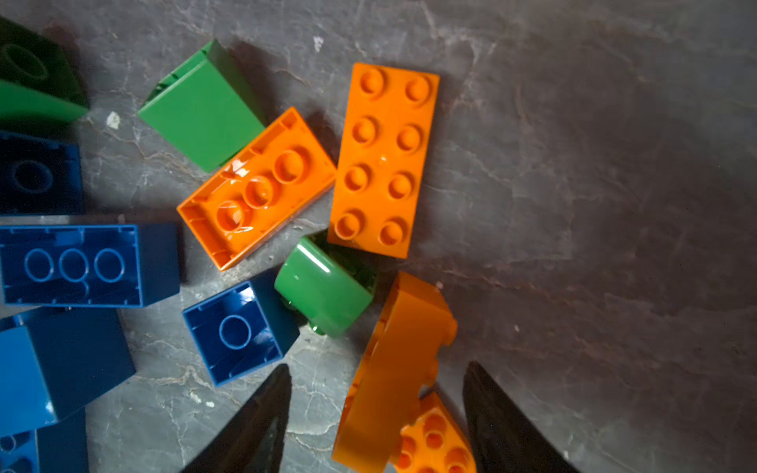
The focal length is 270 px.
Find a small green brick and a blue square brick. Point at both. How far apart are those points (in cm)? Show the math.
Small green brick: at (327, 287), depth ≈ 9.4 cm
Blue square brick: at (239, 331), depth ≈ 11.1 cm
Offset in the image plane ≈ 4.5 cm
Depth offset = 11.1 - 9.4 = 1.7 cm
Total distance = √(offset in the image plane² + depth offset²) = √(4.5² + 1.7²) = 4.8 cm
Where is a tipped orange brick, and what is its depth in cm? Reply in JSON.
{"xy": [393, 348], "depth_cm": 9.2}
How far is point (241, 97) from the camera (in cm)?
10.0
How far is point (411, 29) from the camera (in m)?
0.113
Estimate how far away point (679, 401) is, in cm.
11.5
